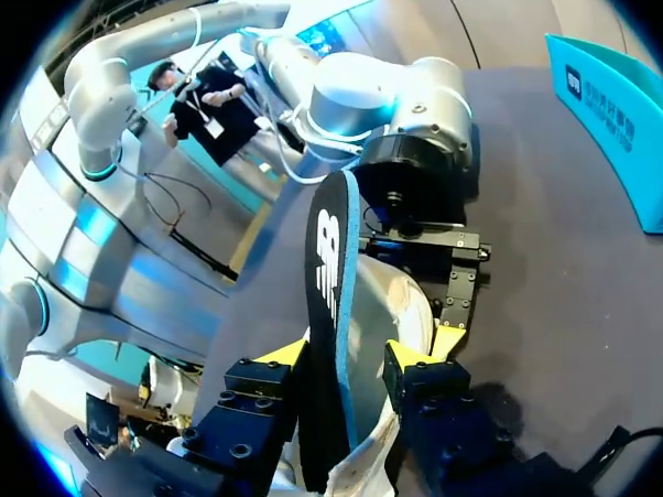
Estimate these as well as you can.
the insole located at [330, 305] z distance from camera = 10.1 cm
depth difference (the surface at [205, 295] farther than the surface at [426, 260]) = 47.6 cm
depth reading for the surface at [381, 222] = 20.0 cm
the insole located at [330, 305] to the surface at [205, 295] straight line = 70.7 cm
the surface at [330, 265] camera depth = 10.5 cm
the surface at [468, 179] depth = 25.1 cm
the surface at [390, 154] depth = 13.5 cm
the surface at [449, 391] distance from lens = 6.5 cm
